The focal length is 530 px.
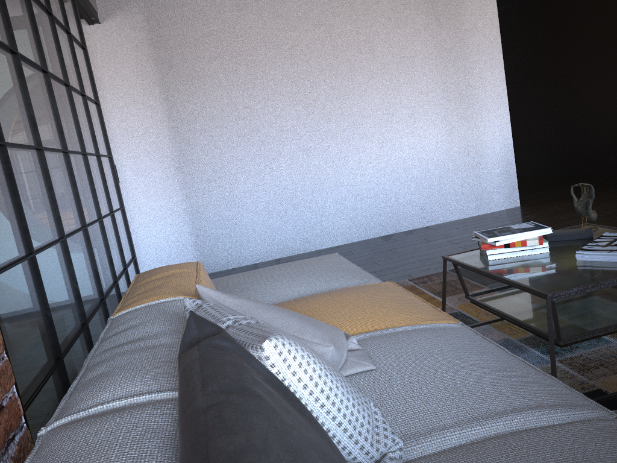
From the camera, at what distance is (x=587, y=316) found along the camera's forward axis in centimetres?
201

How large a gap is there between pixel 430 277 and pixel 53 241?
7.76 ft

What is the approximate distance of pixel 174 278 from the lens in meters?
1.86

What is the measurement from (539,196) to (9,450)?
6.04 meters

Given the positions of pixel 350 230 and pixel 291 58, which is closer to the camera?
pixel 291 58

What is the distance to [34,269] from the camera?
5.94 ft

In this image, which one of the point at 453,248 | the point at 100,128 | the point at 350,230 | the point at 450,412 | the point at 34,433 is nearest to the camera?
the point at 450,412

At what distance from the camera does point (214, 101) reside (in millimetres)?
4920

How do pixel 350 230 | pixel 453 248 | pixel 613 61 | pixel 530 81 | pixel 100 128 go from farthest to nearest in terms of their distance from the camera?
1. pixel 530 81
2. pixel 613 61
3. pixel 350 230
4. pixel 453 248
5. pixel 100 128

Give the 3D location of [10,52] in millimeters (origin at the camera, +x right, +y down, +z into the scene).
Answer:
(-1143, -699, 2050)

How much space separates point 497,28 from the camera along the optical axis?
537 centimetres

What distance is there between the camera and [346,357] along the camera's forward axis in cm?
139

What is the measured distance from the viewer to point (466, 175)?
5.50 m

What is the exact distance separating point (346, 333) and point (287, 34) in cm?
406

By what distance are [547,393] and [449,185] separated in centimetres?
448

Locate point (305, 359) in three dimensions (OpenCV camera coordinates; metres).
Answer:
(0.00, 0.20, 0.88)

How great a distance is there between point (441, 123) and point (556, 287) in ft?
12.7

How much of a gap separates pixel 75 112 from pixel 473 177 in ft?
12.9

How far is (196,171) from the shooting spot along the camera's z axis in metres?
4.97

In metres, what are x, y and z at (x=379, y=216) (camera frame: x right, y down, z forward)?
(0.71, -0.18, 5.37)

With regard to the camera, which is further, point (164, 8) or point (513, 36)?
point (513, 36)

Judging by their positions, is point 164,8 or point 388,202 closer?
point 164,8

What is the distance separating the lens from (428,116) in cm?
534
